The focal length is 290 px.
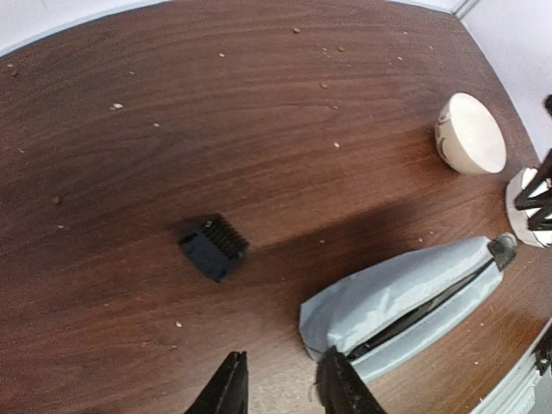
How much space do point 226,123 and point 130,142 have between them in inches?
4.09

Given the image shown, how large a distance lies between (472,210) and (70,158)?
0.512 m

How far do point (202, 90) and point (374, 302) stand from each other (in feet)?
0.903

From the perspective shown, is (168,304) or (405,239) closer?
(168,304)

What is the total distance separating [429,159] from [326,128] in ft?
0.505

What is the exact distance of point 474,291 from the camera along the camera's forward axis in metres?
0.211

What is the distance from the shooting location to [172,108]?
285 mm

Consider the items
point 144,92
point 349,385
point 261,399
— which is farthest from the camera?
point 144,92

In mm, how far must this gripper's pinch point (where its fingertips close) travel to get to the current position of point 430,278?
161

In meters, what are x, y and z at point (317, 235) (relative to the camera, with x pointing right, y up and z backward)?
(0.035, -0.020, -0.292)

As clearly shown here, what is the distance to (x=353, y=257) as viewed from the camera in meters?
0.296

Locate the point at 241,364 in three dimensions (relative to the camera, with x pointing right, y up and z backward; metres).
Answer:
(-0.014, -0.050, -0.088)

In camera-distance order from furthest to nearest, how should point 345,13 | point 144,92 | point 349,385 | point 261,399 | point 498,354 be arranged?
point 345,13
point 498,354
point 144,92
point 261,399
point 349,385

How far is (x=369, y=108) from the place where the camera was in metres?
0.350

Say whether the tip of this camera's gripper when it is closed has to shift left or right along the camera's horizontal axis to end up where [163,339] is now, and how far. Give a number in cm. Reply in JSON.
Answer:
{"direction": "left", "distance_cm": 11.1}

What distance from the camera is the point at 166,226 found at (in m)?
0.257

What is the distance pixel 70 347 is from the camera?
0.677 ft

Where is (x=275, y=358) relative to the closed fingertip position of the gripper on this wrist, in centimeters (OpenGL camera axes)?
(-0.9, -8.3, -16.1)

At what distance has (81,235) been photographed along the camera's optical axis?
23.4cm

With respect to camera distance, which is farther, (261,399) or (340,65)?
(340,65)

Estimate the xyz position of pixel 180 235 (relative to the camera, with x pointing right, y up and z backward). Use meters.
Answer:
(-0.096, -0.018, -0.259)

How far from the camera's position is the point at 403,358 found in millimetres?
181

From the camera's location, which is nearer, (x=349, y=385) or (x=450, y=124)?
(x=349, y=385)

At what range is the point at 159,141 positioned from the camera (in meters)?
0.273

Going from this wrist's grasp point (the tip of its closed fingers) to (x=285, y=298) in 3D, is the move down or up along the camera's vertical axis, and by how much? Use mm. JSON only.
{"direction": "down", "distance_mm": 26}

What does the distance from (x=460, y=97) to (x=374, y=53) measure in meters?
0.146

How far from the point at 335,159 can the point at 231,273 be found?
0.551ft
